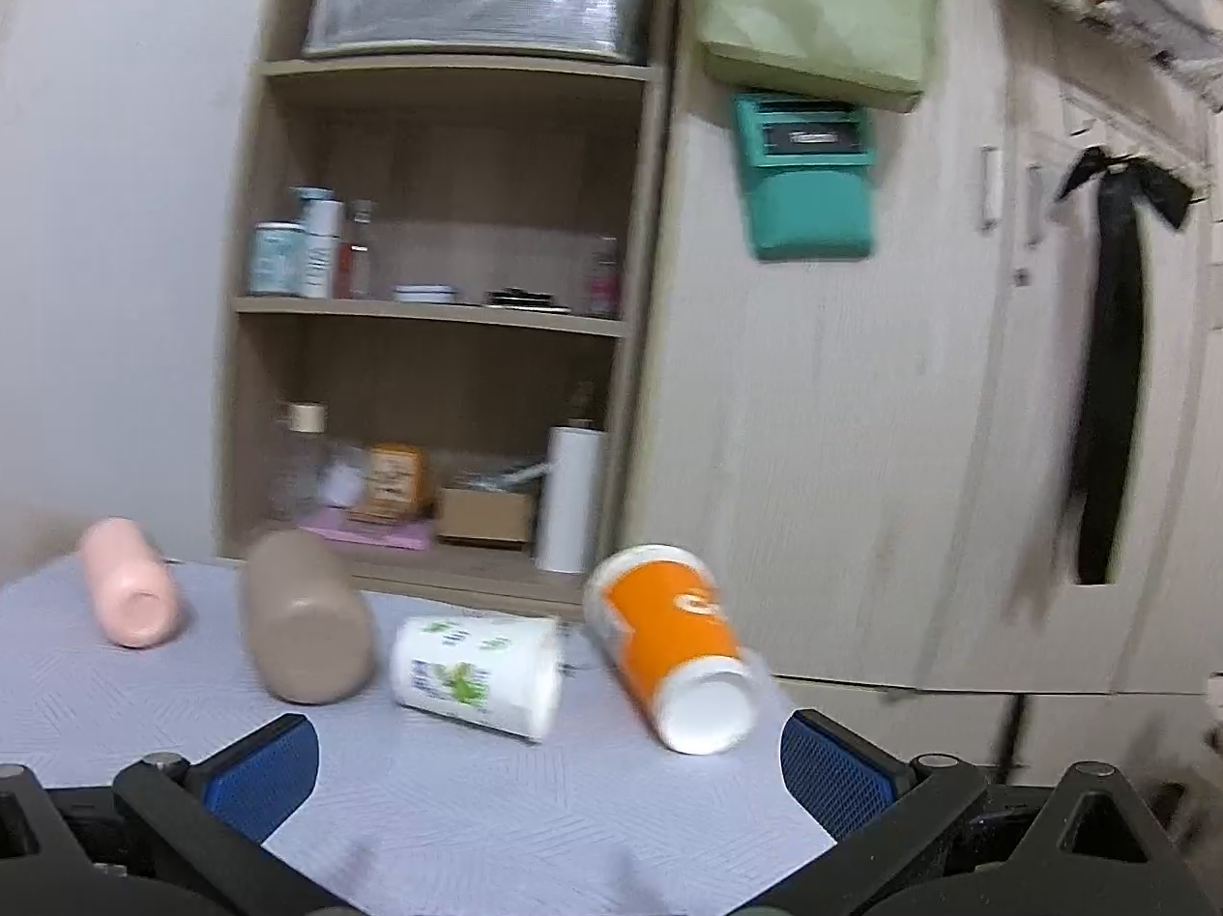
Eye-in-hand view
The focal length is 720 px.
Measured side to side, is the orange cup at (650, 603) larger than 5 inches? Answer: No
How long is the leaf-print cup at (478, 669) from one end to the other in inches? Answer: 3.6
